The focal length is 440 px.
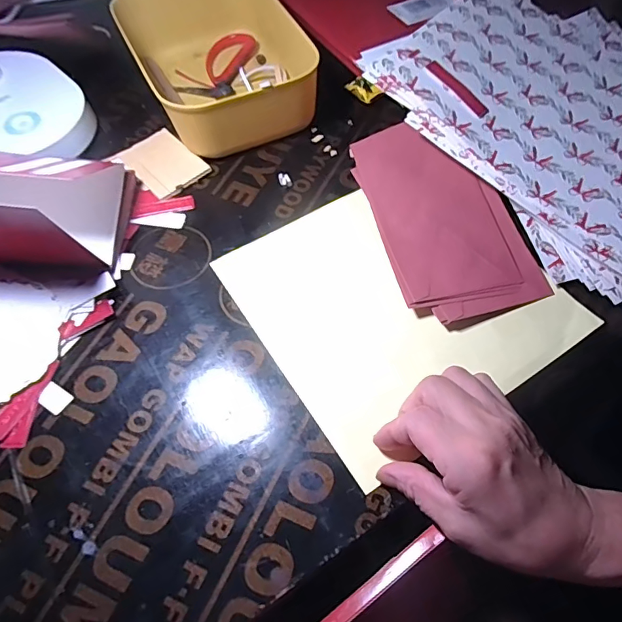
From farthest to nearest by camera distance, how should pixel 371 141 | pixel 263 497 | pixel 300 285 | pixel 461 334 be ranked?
pixel 371 141
pixel 300 285
pixel 461 334
pixel 263 497

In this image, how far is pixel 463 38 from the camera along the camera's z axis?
0.396 metres

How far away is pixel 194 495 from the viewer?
10.75 inches

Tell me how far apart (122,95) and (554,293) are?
0.447m

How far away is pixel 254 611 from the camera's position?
23.4 cm

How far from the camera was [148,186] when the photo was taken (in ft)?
1.375

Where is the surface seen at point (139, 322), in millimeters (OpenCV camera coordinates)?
(-123, 11, 346)

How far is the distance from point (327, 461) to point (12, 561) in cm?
18.9

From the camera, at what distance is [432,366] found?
302 mm

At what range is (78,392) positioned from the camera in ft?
1.052

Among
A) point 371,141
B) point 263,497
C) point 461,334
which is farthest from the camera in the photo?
point 371,141

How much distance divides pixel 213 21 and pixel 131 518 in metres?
0.478

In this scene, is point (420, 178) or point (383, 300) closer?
point (383, 300)

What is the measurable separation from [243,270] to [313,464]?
0.167 meters

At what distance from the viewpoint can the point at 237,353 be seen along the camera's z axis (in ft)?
1.063

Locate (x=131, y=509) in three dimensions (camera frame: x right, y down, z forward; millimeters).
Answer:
(-108, 122, 274)

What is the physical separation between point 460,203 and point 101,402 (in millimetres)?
308

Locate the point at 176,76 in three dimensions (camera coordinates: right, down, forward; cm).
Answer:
(-12.9, -22.9, 49.8)

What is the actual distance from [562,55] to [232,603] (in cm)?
49.5

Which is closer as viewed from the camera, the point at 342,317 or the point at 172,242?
the point at 342,317

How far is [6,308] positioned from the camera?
0.346 metres

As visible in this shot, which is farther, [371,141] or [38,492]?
[371,141]

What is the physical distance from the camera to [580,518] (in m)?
0.202
